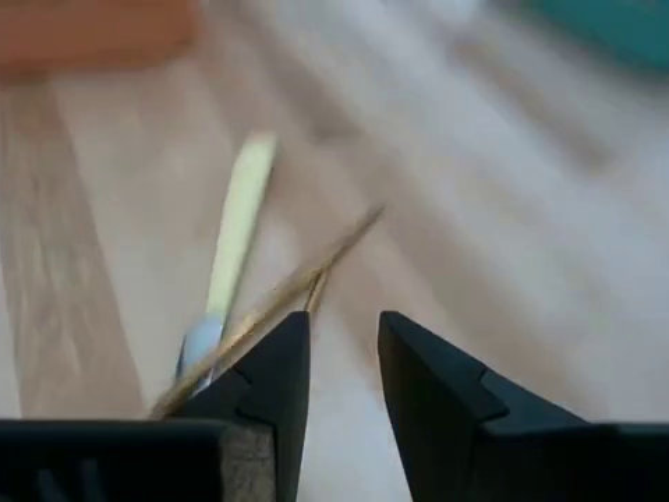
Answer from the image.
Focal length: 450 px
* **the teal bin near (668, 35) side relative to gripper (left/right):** Right.
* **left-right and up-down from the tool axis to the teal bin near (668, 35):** 222 millimetres right, 84 millimetres up.
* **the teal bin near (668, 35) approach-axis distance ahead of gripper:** 224 millimetres.
